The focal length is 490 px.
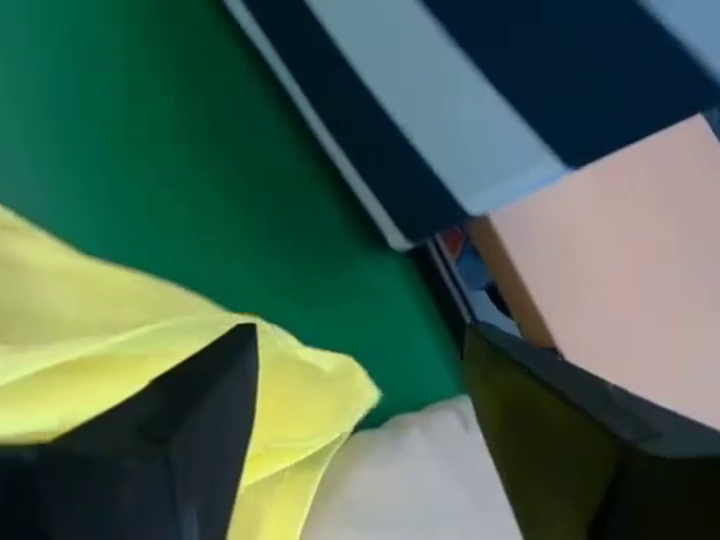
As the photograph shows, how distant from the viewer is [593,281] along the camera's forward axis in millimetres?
484

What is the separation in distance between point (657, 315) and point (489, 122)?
39.4 centimetres

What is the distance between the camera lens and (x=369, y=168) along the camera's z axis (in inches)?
12.90

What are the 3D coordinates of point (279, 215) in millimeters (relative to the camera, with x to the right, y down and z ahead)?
(-56, -38, 331)

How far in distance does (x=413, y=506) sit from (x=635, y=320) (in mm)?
367

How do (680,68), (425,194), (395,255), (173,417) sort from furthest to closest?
(395,255), (425,194), (680,68), (173,417)

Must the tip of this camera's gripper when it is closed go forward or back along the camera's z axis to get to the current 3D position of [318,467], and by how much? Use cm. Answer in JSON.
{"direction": "forward", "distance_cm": 12.9}

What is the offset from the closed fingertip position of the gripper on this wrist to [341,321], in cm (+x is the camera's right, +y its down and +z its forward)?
(-1.4, 1.6, 21.9)

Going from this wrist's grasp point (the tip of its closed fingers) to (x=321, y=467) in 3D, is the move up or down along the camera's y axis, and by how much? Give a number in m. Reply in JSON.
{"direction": "down", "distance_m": 0.079}

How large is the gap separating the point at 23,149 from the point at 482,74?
0.787ft

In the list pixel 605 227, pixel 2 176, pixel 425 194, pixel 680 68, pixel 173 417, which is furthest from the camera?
pixel 605 227

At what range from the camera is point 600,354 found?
0.445 meters

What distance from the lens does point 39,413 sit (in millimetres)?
203

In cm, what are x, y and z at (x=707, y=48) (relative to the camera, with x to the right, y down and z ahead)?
(11.5, -7.4, 17.2)

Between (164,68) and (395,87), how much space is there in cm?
16.4

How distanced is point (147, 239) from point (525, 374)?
0.242 meters

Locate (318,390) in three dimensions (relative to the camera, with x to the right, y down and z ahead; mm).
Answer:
(-23, 66, 265)

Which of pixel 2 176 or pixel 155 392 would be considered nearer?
pixel 155 392

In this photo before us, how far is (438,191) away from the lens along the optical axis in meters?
0.291

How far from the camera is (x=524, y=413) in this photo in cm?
8.5

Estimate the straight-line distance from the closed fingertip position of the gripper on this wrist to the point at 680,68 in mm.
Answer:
158

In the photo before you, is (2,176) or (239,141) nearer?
(2,176)

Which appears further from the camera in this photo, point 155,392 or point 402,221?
point 402,221

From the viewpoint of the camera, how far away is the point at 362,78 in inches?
11.21

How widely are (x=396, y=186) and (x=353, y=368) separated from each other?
11.8 cm

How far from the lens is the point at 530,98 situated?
8.65 inches

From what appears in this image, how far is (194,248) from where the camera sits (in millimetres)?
286
